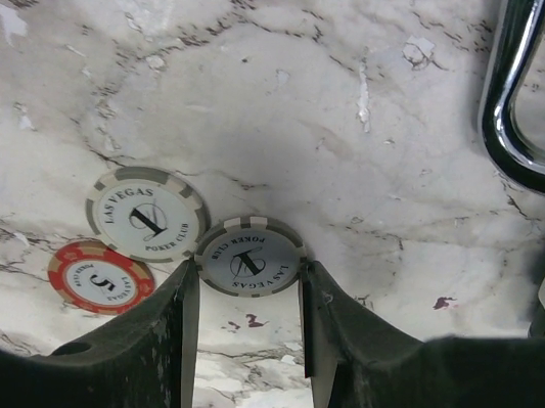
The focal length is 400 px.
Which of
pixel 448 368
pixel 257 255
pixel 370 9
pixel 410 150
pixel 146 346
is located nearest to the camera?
pixel 448 368

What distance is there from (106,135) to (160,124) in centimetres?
1.7

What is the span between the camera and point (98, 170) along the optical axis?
0.126 m

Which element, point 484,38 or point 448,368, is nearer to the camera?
point 448,368

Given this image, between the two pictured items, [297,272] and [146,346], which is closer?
[146,346]

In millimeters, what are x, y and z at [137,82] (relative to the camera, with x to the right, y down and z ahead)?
(-36, -33, 109)

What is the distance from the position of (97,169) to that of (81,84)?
0.090 ft

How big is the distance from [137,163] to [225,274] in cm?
5.1

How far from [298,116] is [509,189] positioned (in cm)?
7.4

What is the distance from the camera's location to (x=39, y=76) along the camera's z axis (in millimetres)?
108

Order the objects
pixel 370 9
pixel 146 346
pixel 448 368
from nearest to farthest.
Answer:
pixel 448 368 < pixel 146 346 < pixel 370 9

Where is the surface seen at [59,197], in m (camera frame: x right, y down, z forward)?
(-0.071, -0.002, 0.133)

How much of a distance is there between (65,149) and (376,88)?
93 millimetres

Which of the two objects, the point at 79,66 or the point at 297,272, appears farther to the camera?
the point at 297,272

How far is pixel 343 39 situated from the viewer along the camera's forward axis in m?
0.101

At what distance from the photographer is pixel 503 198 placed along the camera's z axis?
0.131 meters

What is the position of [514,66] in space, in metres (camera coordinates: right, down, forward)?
(0.058, -0.033, 0.095)

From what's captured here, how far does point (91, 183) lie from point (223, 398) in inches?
5.74

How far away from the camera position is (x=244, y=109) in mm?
113

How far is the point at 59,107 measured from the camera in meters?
0.113

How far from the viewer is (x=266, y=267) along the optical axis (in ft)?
0.476

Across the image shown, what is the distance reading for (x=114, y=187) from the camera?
0.129 meters

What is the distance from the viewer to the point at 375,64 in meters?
0.105
